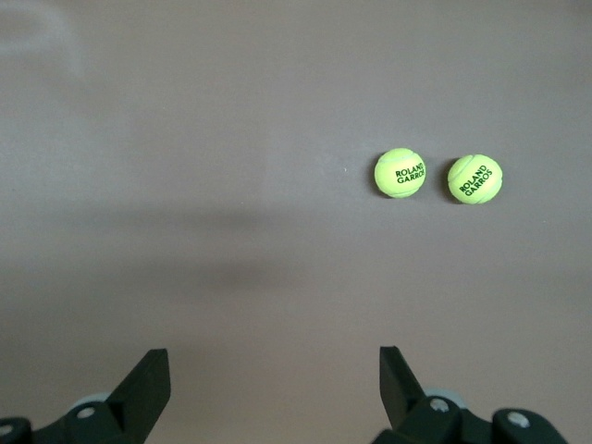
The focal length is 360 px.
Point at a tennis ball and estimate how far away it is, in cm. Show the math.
Pixel: (400, 170)
Opposite edges: (375, 172), (425, 172)
Apparent size = 425 - 375 = 50 px
Real size ~ 6.5 cm
Depth = focal length * real size / apparent size = 360 * 6.5 / 50 = 46.8 cm
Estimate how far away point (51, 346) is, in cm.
56.0
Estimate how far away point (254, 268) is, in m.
0.545
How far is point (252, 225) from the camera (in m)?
0.538
